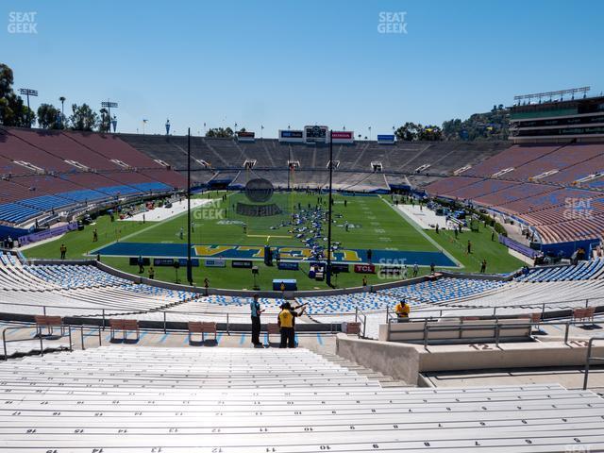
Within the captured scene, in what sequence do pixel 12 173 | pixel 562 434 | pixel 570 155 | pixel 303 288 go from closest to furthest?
pixel 562 434
pixel 303 288
pixel 12 173
pixel 570 155

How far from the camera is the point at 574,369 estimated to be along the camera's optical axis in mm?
8734

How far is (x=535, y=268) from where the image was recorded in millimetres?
32156

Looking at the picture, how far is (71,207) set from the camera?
56531 millimetres

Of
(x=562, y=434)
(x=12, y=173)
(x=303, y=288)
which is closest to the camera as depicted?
(x=562, y=434)

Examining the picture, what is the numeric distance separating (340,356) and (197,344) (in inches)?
203

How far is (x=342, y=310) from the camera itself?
22.8m

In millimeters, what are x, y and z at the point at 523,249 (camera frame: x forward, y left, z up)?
(39750, -19579, -2046)

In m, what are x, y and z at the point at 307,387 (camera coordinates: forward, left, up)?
(8.00, -0.09, -2.86)

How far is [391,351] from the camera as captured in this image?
9.66 m

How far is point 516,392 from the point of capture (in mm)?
6621

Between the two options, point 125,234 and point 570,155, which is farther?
point 570,155

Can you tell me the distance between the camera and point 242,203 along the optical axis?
6781 cm

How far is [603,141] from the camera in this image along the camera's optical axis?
2842 inches

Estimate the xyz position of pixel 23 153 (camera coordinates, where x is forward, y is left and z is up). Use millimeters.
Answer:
(68625, 42594, 11171)

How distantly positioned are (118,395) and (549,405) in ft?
20.1

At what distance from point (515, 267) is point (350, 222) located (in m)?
23.0

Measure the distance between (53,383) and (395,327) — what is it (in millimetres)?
6911

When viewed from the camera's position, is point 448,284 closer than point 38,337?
No

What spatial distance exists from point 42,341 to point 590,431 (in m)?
15.0

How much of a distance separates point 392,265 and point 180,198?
47.7 m

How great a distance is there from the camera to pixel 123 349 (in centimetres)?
1279

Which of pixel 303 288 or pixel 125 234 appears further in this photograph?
pixel 125 234
